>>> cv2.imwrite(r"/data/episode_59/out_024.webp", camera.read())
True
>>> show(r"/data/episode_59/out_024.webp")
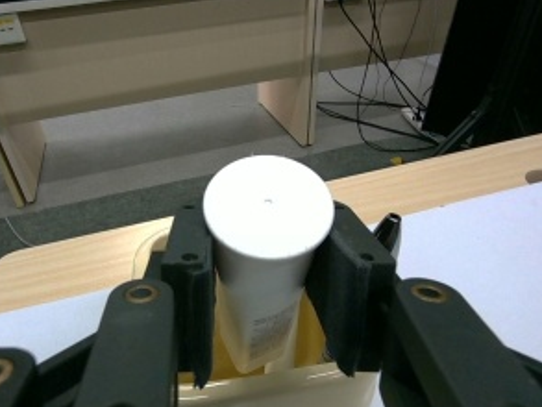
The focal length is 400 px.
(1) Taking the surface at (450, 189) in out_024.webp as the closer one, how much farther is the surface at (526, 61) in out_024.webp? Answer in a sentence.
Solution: The surface at (526, 61) in out_024.webp sits deeper in the scene than the surface at (450, 189) in out_024.webp, by 81.1 cm.
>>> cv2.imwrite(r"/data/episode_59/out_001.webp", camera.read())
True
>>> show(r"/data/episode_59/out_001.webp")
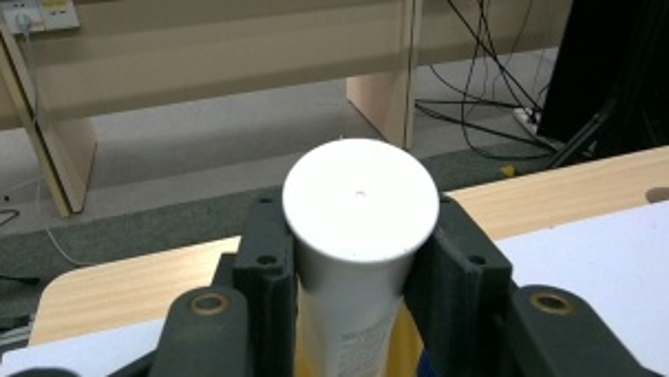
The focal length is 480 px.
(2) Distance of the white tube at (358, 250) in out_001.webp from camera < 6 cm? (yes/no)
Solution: No.
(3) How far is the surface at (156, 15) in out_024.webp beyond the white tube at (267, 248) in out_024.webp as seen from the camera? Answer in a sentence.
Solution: The camera's distance to the surface at (156, 15) in out_024.webp is greater than its distance to the white tube at (267, 248) in out_024.webp by 122.4 cm.
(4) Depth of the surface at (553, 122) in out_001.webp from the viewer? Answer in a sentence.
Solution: The camera is separated from the surface at (553, 122) in out_001.webp by 151.2 cm.
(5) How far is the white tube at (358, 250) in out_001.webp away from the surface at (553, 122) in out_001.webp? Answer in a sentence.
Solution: Between the white tube at (358, 250) in out_001.webp and the surface at (553, 122) in out_001.webp, the distance is 159.1 cm.
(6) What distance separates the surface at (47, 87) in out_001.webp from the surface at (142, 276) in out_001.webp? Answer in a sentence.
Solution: From the surface at (47, 87) in out_001.webp to the surface at (142, 276) in out_001.webp it is 127.2 cm.
